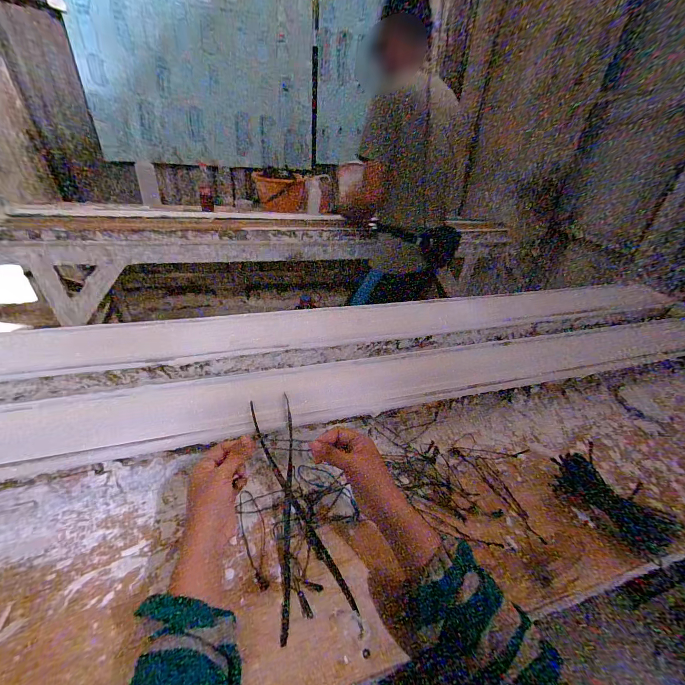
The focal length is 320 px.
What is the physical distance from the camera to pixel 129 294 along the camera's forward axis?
141.1 centimetres

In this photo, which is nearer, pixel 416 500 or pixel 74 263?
pixel 416 500

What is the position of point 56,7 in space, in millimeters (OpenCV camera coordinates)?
(-1414, -1659, 1595)

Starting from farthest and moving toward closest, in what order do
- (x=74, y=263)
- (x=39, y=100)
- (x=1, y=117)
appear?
(x=39, y=100), (x=1, y=117), (x=74, y=263)

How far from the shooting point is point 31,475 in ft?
1.392

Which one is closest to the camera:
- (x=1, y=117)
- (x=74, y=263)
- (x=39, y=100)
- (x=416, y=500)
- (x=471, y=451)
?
(x=416, y=500)

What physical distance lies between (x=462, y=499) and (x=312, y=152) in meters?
2.459

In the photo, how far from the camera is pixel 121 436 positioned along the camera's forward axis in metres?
0.477

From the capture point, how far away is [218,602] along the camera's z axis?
13.30 inches

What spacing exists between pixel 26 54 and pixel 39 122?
29.8 centimetres

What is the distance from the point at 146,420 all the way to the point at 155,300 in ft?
3.797

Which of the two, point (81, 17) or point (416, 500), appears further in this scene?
point (81, 17)

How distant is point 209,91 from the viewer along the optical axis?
1.955m

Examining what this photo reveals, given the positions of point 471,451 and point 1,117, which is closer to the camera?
point 471,451

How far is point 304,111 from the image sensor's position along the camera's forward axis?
2150 millimetres

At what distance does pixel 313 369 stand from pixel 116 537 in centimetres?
40.2

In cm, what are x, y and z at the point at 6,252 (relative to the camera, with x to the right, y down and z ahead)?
(-122.9, -32.8, 117.8)

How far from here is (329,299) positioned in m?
1.497

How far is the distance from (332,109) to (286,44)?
1.406 feet

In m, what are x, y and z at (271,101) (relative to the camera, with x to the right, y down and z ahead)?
(-0.455, -1.531, 2.053)

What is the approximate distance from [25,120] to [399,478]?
2380 millimetres

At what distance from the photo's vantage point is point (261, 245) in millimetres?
1435

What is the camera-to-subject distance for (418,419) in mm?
578
